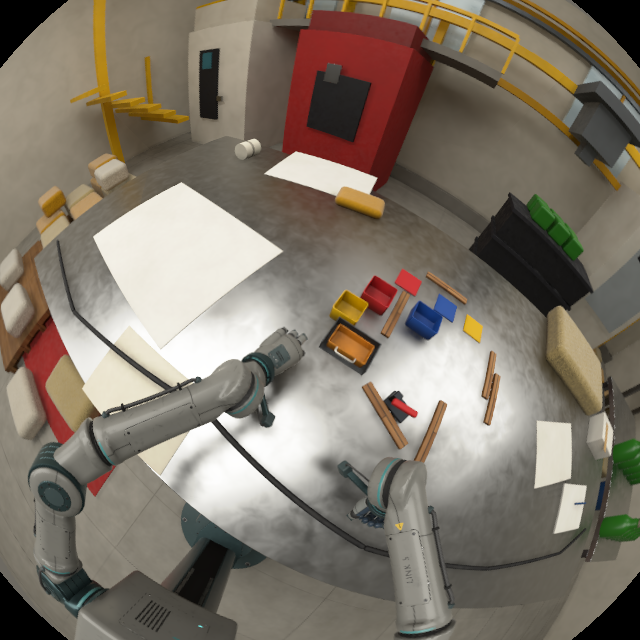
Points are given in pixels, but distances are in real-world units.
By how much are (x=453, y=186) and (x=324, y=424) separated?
359.0cm

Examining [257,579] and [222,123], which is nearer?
[257,579]

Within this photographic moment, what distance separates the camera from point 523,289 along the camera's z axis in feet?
6.02

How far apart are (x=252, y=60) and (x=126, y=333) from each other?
10.473 ft

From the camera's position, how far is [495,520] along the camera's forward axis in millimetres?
455

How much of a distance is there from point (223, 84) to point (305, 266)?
128.65 inches

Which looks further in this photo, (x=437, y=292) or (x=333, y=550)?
(x=437, y=292)

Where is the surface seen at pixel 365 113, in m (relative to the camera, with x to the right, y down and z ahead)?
(0.411, -1.865, 1.638)

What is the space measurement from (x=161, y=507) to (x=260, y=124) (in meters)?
4.10

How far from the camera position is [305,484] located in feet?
1.58

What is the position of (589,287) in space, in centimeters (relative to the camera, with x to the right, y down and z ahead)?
(251.2, -30.3, 126.8)

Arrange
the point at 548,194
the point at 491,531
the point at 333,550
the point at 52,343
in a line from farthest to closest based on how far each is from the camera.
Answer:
the point at 548,194 → the point at 52,343 → the point at 491,531 → the point at 333,550

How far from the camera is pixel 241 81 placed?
1825 mm

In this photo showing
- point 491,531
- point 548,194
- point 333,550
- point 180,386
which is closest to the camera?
point 180,386

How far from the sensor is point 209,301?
2.169 ft

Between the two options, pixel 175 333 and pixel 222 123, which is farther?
pixel 222 123

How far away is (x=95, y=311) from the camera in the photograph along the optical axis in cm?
56.5

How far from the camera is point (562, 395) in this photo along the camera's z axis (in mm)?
742

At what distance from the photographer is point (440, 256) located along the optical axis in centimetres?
97.2

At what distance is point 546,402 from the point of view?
0.71 meters

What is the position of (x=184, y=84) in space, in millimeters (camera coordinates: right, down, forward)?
(-2291, -3982, 2296)

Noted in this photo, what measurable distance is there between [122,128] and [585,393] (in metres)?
5.63

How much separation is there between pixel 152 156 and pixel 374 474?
4.51m
